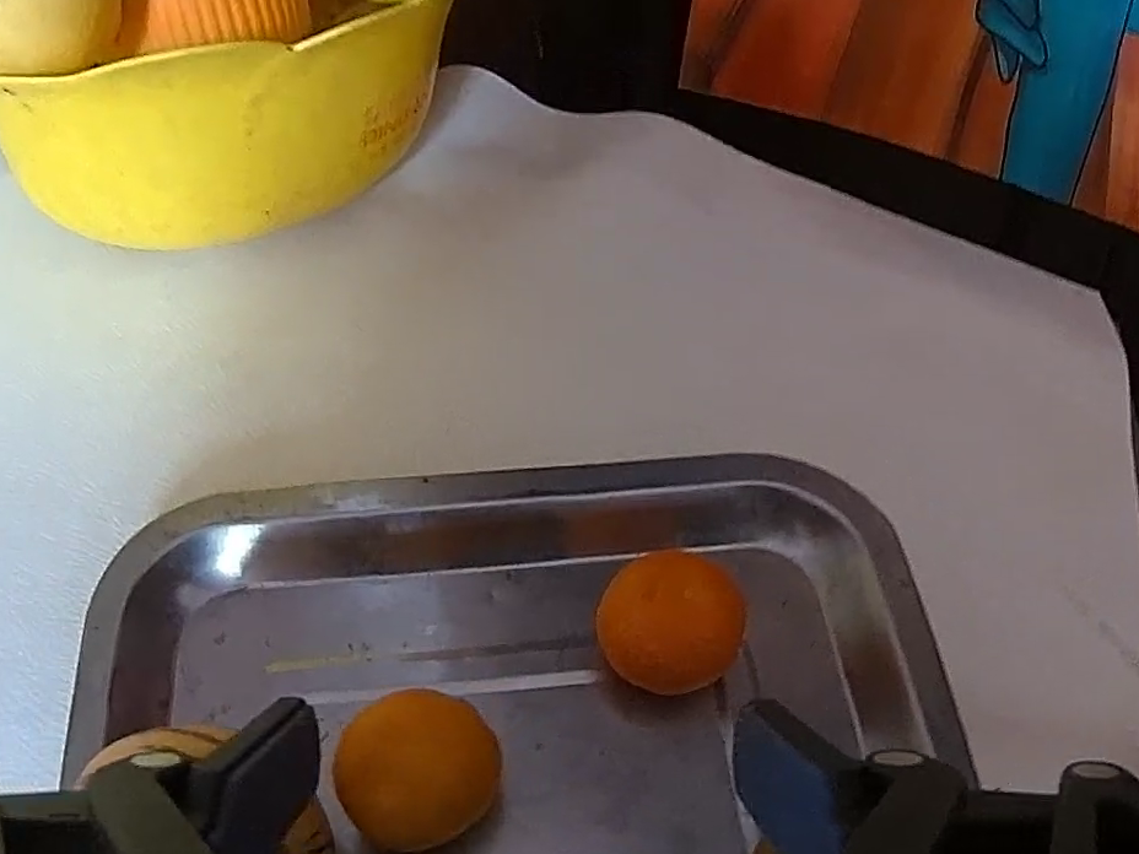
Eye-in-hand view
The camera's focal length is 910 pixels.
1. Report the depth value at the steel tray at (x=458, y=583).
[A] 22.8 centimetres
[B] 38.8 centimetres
[A] 22.8 centimetres
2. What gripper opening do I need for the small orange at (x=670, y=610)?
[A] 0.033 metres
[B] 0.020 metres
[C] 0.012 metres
[A] 0.033 metres
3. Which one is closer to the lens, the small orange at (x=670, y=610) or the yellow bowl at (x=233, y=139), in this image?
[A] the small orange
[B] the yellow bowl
[A] the small orange
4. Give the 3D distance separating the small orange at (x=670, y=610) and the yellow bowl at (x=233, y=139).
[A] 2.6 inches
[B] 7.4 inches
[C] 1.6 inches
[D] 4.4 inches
[B] 7.4 inches
